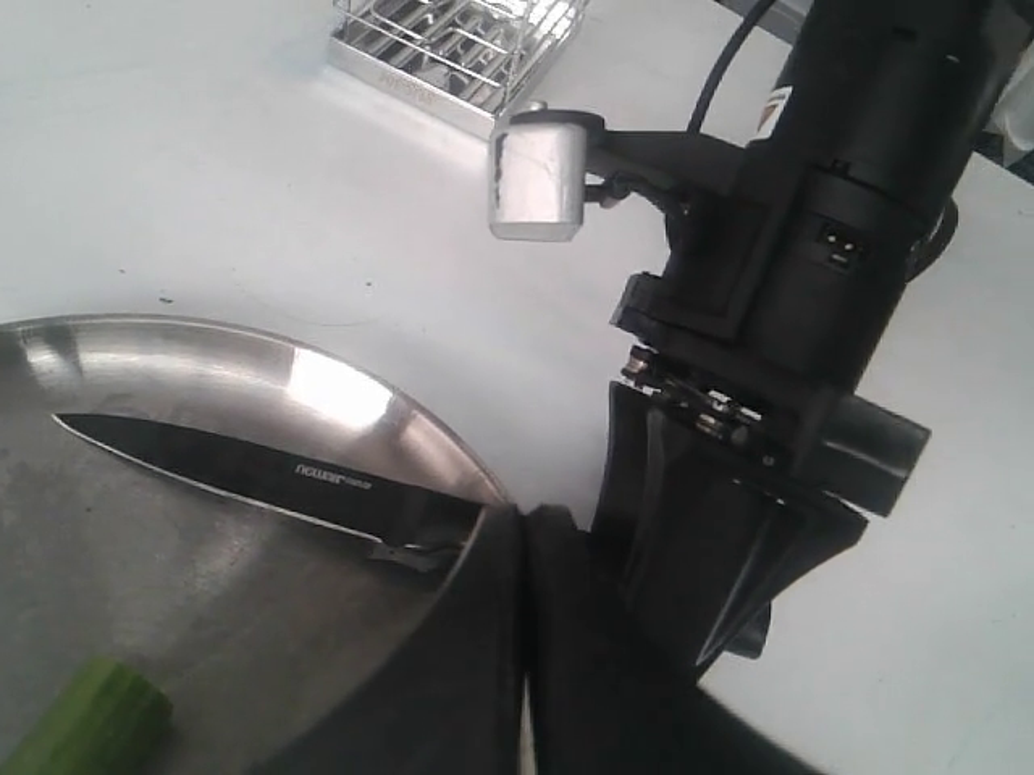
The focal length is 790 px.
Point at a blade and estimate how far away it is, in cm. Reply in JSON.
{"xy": [399, 515], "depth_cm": 25.2}
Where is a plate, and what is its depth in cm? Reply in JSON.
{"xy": [256, 612], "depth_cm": 23.5}
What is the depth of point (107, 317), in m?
0.267
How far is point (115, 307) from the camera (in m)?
0.289
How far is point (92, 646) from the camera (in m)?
0.219
